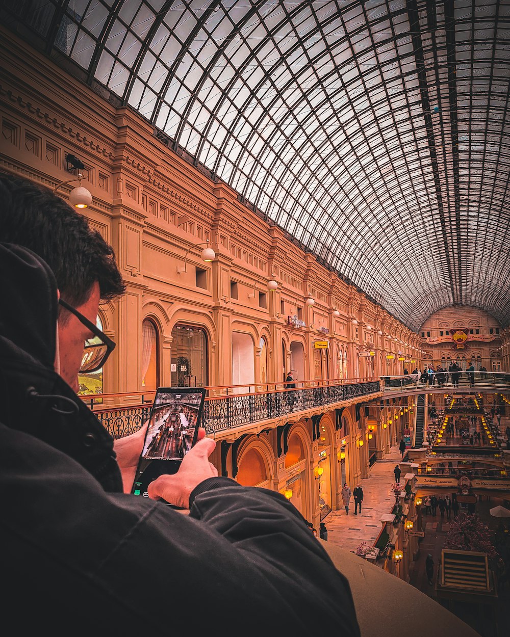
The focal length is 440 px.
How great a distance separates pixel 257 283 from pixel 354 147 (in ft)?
53.7

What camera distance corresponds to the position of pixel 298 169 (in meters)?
28.4

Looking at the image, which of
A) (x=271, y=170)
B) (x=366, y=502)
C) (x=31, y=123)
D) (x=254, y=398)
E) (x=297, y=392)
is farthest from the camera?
(x=366, y=502)

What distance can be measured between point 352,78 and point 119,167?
1897cm

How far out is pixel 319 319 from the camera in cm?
3222

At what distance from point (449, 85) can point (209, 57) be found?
20.3 m

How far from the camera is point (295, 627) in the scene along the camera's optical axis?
0.74 m

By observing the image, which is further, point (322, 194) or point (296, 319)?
point (322, 194)

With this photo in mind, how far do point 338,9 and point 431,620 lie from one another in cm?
2483

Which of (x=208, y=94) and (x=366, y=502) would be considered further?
(x=366, y=502)

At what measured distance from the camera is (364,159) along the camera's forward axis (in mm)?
34969

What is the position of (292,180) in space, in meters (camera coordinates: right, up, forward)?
(2.42, 8.90, 28.27)

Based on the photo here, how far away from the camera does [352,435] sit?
111ft

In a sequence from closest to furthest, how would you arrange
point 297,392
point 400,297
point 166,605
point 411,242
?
point 166,605
point 297,392
point 411,242
point 400,297

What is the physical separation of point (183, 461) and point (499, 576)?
24.9m

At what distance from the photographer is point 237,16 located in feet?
56.7

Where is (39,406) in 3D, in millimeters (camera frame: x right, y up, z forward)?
(-392, -160, 796)

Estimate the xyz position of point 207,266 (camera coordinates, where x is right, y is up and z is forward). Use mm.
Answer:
(-1955, 2143, 17969)

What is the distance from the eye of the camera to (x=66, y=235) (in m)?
1.26

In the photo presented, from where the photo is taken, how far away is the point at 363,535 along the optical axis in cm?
2358

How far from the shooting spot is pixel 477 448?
36.9m

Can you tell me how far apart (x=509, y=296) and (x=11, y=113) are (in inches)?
3421

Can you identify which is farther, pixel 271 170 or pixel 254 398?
pixel 271 170
